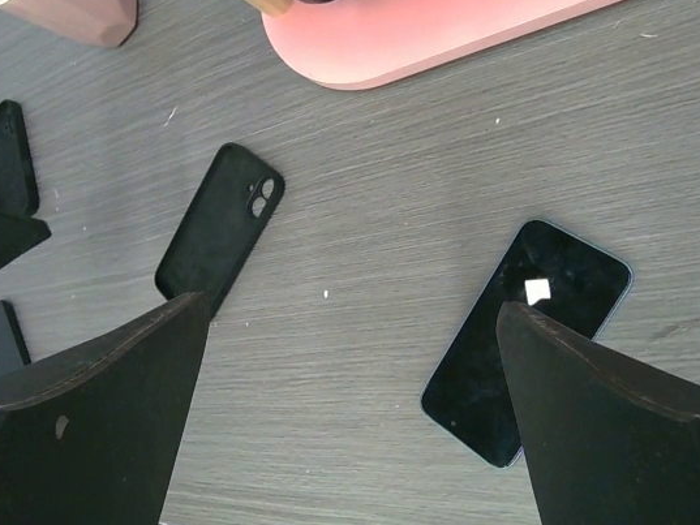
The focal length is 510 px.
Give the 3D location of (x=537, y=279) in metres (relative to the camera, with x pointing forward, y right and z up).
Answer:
(0.307, 0.114, -0.010)

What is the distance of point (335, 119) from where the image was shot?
15.28 inches

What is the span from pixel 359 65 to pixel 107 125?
0.31 meters

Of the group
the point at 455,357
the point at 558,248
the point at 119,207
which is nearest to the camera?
the point at 558,248

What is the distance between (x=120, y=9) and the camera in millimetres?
481

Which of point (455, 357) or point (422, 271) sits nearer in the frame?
point (455, 357)

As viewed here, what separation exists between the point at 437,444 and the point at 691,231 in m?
0.20

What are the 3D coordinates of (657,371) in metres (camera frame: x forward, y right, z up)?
(0.092, 0.056, -0.020)

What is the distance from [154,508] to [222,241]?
0.33 metres

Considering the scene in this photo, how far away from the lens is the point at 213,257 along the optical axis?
1.447ft

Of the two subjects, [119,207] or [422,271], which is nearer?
[422,271]

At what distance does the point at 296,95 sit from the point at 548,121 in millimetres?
197

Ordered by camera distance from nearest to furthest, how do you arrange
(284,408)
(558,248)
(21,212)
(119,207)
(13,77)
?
1. (558,248)
2. (284,408)
3. (119,207)
4. (21,212)
5. (13,77)

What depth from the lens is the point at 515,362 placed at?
134 millimetres

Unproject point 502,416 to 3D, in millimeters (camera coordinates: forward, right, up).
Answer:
(310, 93, -94)

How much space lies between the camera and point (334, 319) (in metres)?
0.38

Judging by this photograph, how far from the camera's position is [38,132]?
58.5 cm

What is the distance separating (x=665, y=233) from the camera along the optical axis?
0.28m

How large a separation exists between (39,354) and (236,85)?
14.65 inches

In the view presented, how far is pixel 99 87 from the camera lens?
20.99 inches

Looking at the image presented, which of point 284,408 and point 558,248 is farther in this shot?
point 284,408

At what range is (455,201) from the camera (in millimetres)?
339

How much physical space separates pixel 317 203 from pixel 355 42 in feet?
0.39
